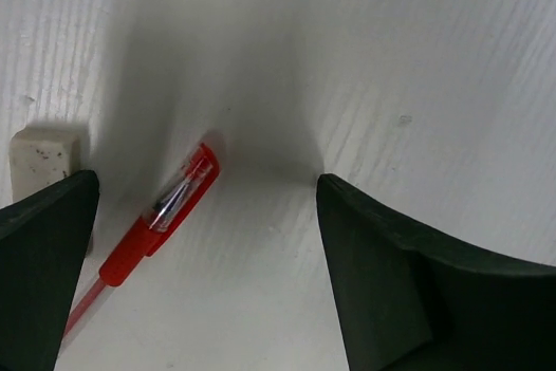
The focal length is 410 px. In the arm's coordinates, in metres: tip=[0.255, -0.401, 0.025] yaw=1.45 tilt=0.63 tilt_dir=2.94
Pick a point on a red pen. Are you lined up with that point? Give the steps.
Red pen: pixel (159, 216)
Where the gripper would land, going straight down: (204, 180)
Offset right in the image ≈ -0.017 m
Offset up in the image ≈ -0.012 m
Image right, in the arm's axes = (cos(yaw), sin(yaw)) = (cos(1.45), sin(1.45)) = (0.121, 0.993)
Image up, in the arm's axes = (-sin(yaw), cos(yaw)) = (-0.993, 0.121)
Move = offset right × image right + offset up × image up = -0.017 × (0.121, 0.993) + (-0.012) × (-0.993, 0.121) = (0.010, -0.018) m
Target = tip + move = (0.255, -0.401) + (0.010, -0.018) = (0.265, -0.419) m
Length of the move = √(0.010² + (-0.018)²) = 0.021 m
Lined up (within 0.02 m)? 0.021 ≥ 0.02, so no
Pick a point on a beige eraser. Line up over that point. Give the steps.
Beige eraser: pixel (44, 161)
Where the gripper would land, going straight down: (204, 180)
Offset right in the image ≈ -0.053 m
Offset up in the image ≈ 0.011 m
Image right, in the arm's axes = (cos(yaw), sin(yaw)) = (cos(1.45), sin(1.45)) = (0.121, 0.993)
Image up, in the arm's axes = (-sin(yaw), cos(yaw)) = (-0.993, 0.121)
Move = offset right × image right + offset up × image up = -0.053 × (0.121, 0.993) + 0.011 × (-0.993, 0.121) = (-0.017, -0.051) m
Target = tip + move = (0.255, -0.401) + (-0.017, -0.051) = (0.238, -0.452) m
Length of the move = √((-0.017)² + (-0.051)²) = 0.054 m
Lined up already (within 0.02 m)? 0.054 ≥ 0.02, so no
